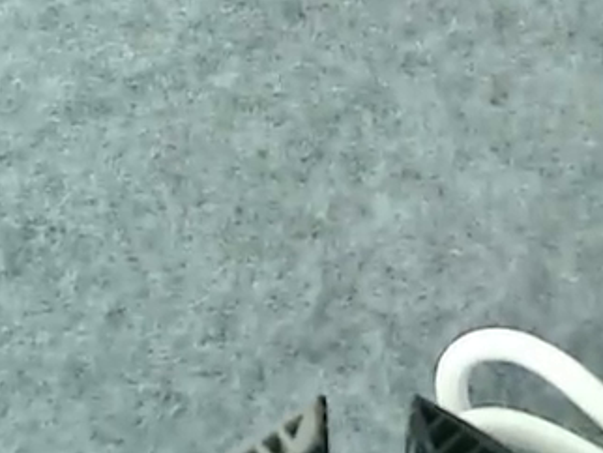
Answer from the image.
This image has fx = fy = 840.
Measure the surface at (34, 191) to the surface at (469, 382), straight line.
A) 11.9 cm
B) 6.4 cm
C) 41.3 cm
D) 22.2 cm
A) 11.9 cm
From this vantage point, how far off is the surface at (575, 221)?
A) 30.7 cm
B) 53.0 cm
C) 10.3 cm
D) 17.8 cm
D) 17.8 cm
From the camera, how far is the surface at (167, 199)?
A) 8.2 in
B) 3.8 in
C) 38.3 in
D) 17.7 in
A) 8.2 in
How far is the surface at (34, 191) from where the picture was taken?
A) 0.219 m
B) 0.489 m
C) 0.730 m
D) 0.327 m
A) 0.219 m
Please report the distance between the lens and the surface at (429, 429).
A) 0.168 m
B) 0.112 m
B) 0.112 m
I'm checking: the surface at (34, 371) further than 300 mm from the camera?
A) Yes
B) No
B) No
